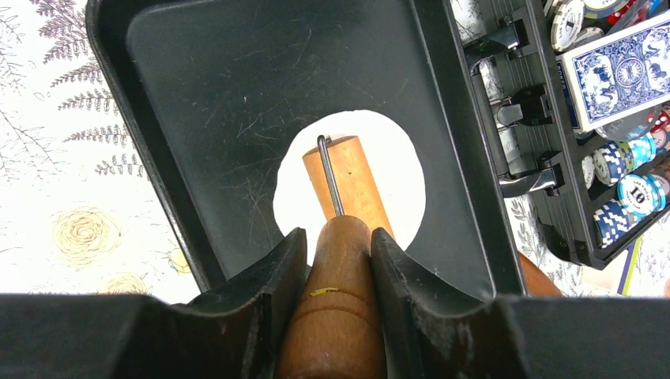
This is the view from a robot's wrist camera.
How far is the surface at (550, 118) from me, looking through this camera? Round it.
28 centimetres
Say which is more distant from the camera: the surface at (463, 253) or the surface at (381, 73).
the surface at (463, 253)
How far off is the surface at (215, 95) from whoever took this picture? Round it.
22 centimetres
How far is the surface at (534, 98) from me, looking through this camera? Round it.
27 centimetres
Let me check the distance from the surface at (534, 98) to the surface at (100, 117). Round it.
31 centimetres
